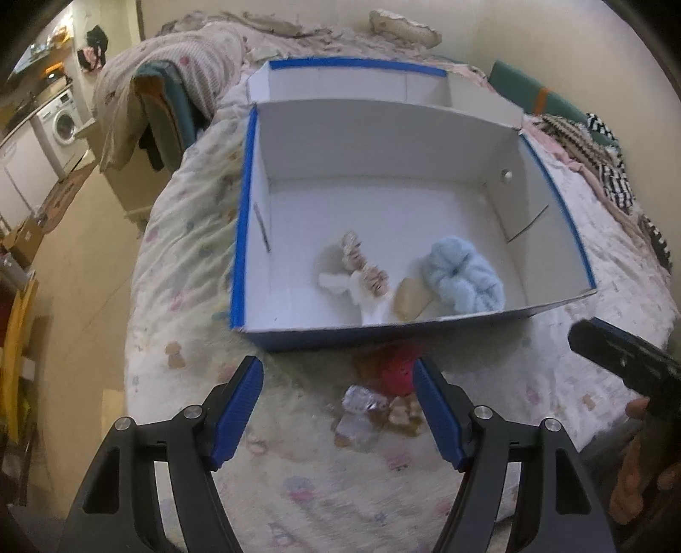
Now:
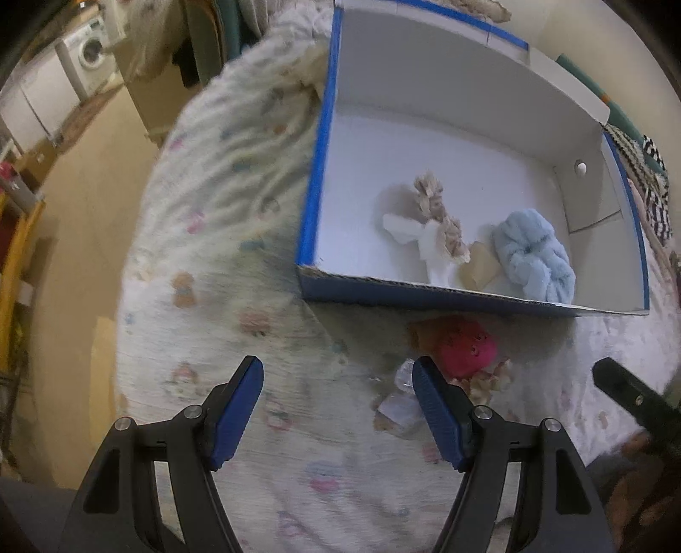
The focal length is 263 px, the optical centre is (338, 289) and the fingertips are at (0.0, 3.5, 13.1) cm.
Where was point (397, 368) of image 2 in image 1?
[344, 395]
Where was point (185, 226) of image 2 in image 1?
[169, 305]
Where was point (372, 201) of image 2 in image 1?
[309, 264]
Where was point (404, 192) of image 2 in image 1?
[335, 251]
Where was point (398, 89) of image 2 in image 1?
[317, 160]
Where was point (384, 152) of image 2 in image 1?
[314, 219]
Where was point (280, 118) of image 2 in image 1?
[232, 203]
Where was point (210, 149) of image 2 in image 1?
[179, 239]
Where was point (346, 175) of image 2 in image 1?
[284, 246]
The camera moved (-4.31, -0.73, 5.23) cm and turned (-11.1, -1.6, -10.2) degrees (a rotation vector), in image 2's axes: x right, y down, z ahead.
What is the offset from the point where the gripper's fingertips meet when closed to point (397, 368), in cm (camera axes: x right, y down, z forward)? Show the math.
Same point in image 1: (344, 395)
Lens distortion: small
Without the rotation = (344, 395) rotated by (11.1, 1.6, 10.2) degrees = (337, 340)
Parallax in x = 337 − 397 = -60 px
Pixels from centre = 337 − 338 = -1 px
Depth = (focal length × move right − pixels from centre × move ahead) ÷ parallax = (263 × (-4.31) − (-1) × 5.23) ÷ (-60) = (-1133.53 − (-5.23)) ÷ (-60) = -1128.3 ÷ (-60) = 18.8 cm
Right of the camera ≈ 4.4 cm
Down from the camera ≈ 5.9 cm
From the fingertips = (right, down, depth) − fingertips = (4.4, 5.9, 18.8) − (0.0, 3.5, 13.1) = (4.4, 2.4, 5.7) cm
Between the fingers? no
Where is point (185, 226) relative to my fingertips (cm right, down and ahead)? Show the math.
Same point in image 1: (169, 305)
Lens distortion: too large to triangulate
Depth ≈ 20.1 cm
Right of the camera ≈ -13.6 cm
Down from the camera ≈ -5.6 cm
From the fingertips = (right, down, depth) − fingertips = (-13.6, -5.6, 20.1) − (0.0, 3.5, 13.1) = (-13.6, -9.1, 7.0) cm
Between the fingers? no
